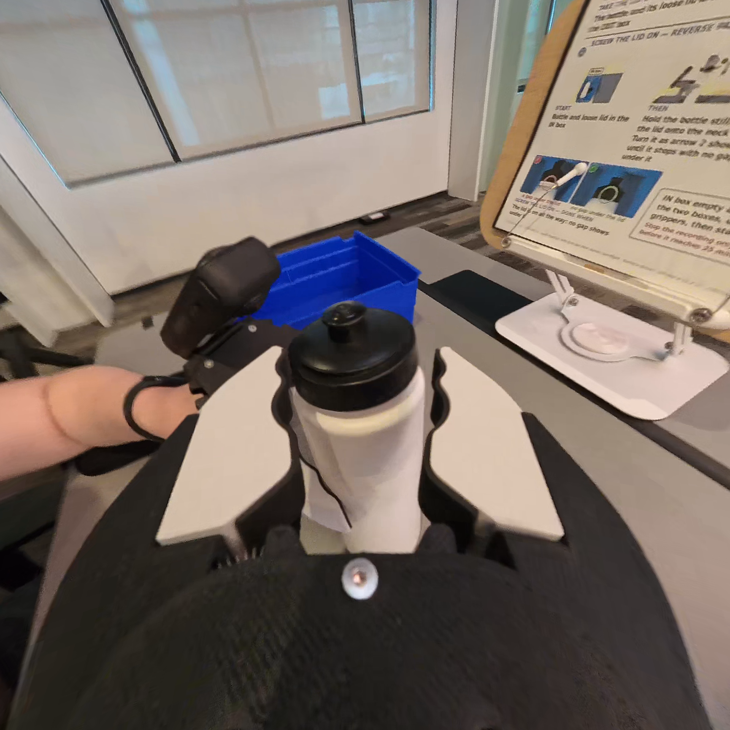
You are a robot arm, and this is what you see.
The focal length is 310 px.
When the printed instruction sheet near column 632, row 138 and the white stand near column 616, row 371 are compared by camera distance, the farther is the white stand.
Of the spot at column 143, row 50 and the grey tabletop near column 691, row 494, the one nearer the lens is the grey tabletop near column 691, row 494.
In camera coordinates, the spot at column 656, row 52 has a depth of 10 inches.
Comparing how far the spot at column 237, row 458 and the blue bin near column 347, row 272 are from the camera, the nearer is the spot at column 237, row 458.
The range from the camera to the spot at column 123, row 246 is 90 inches.
The spot at column 595, row 192 is at a depth of 12 inches.
The depth at the spot at column 538, row 313 is 19 inches.
The spot at column 509, row 18 has a depth from the camera of 97 inches.
